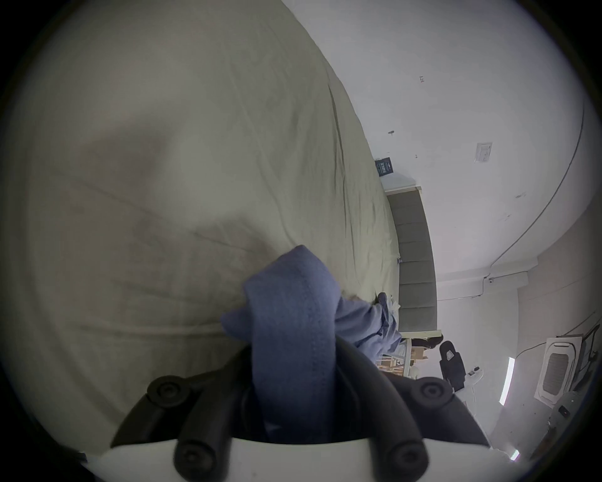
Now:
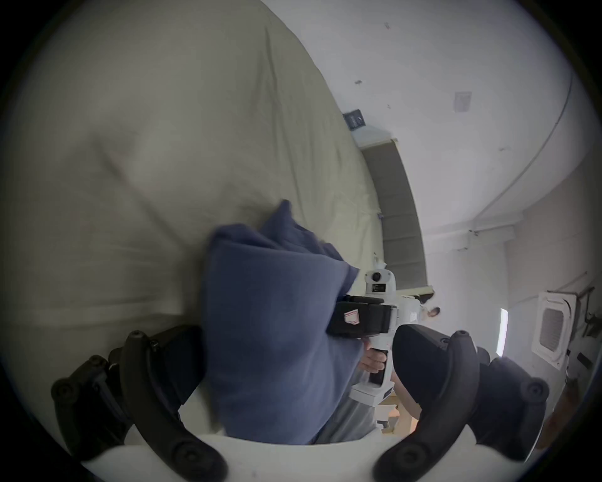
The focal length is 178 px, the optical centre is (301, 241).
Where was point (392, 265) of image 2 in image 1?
[405, 308]
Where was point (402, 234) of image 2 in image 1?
[417, 278]
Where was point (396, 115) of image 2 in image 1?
[422, 166]
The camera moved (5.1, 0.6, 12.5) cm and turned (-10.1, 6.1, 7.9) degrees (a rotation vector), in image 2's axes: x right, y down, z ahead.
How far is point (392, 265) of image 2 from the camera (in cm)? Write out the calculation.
In image 1: (405, 308)
Lens distortion: too large to triangulate
Depth by eye ~ 102.9 cm
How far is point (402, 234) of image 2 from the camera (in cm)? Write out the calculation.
In image 1: (417, 278)
Lens distortion: too large to triangulate
Depth by eye ~ 103.3 cm
